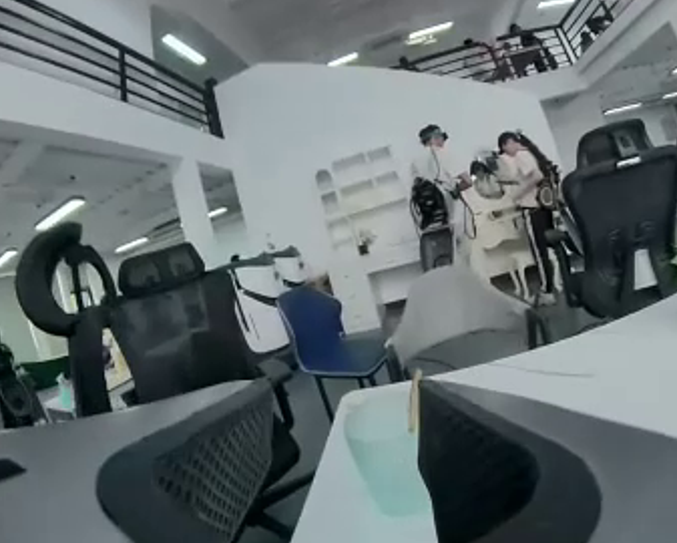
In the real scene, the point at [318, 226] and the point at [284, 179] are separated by 0.82 m, point to point.
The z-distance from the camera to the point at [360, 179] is 3.92 m.
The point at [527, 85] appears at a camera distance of 3.78 m.
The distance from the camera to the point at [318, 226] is 4.03 m.
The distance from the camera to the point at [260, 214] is 4.09 m.
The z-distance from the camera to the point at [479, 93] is 3.71 m.
